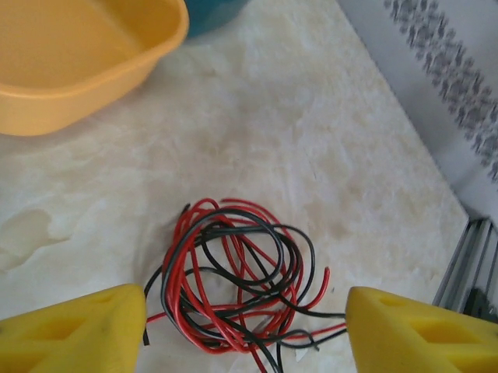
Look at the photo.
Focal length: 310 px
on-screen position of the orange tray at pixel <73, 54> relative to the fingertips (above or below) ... above
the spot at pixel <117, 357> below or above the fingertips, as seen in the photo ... below
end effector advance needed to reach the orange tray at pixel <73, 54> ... 17.7 cm
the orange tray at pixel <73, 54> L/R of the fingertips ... left
